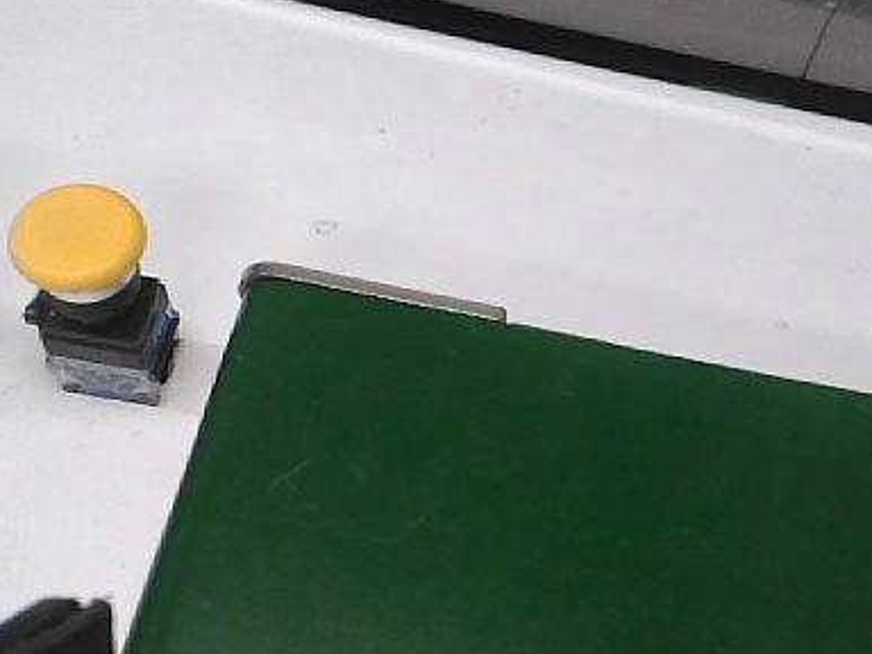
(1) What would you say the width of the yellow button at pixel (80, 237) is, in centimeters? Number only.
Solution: 3.7
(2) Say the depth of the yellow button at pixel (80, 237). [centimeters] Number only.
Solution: 32.4
